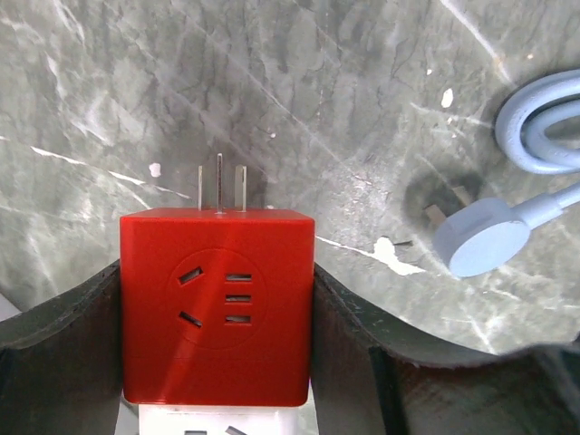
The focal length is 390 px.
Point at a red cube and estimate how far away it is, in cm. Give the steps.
Pixel: (217, 344)
Edge pixels: (215, 404), (217, 213)
Span in pixels = sqrt((217 - 215)^2 + (404 - 213)^2) = 191 px
Real span: about 5.5 cm
Distance = focal length * real span / span in pixels = 390 * 5.5 / 191 = 11.2 cm
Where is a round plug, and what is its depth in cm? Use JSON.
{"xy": [480, 237], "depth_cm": 16.5}
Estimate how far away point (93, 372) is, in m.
0.10
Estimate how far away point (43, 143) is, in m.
0.19
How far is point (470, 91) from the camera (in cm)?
17.9
